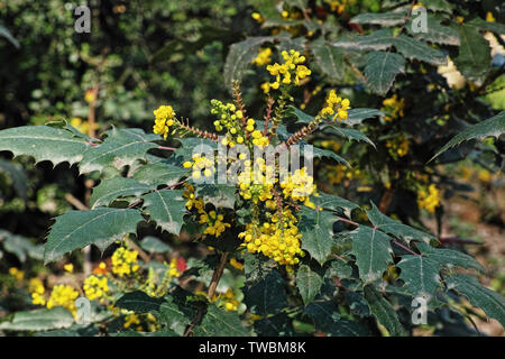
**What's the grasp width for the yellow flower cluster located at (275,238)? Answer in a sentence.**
Side to side, the width of the yellow flower cluster located at (275,238) is about 3.8 cm.

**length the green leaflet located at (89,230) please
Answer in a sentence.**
The longest visible dimension of the green leaflet located at (89,230) is 6.2 cm.

